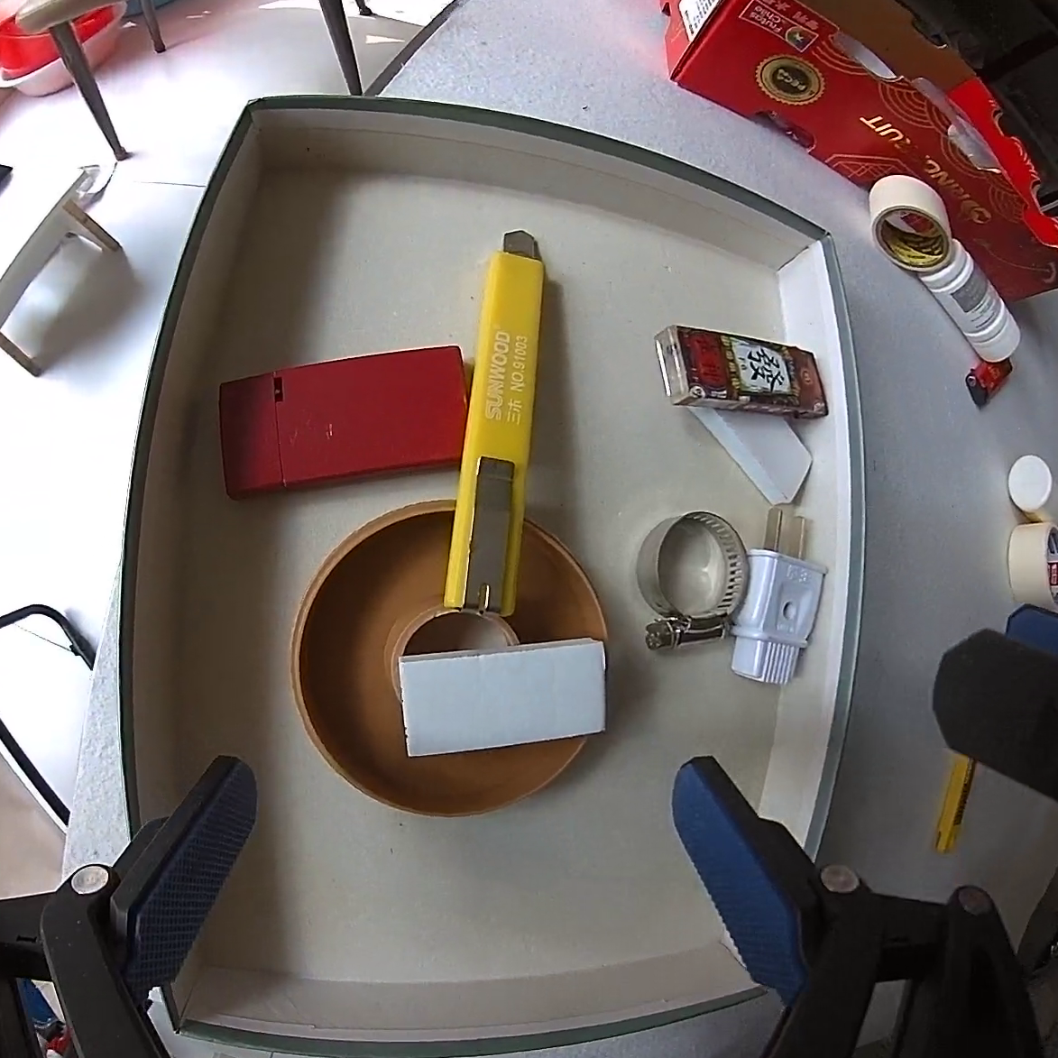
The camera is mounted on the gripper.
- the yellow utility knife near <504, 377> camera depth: 14 cm
